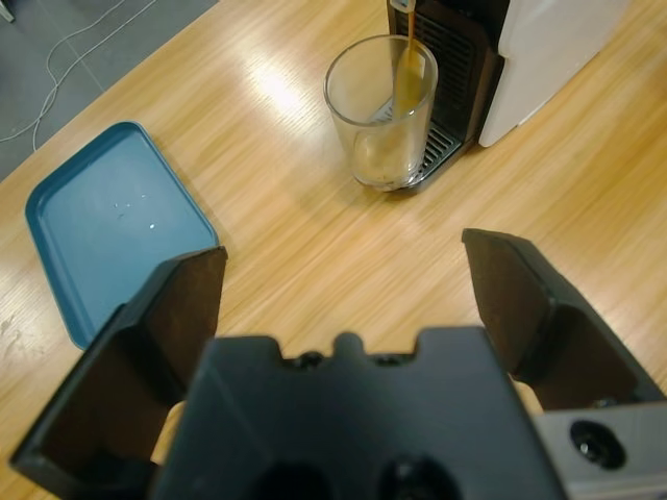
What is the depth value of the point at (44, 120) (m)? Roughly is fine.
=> Estimated at 1.59m.
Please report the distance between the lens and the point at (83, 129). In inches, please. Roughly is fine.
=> Estimated at 15in.
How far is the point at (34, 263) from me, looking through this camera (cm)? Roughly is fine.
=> Approximately 34cm.
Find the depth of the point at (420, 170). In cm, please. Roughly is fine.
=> It's 26cm away.
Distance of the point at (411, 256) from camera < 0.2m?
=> No.
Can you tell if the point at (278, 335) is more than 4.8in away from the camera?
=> Yes.
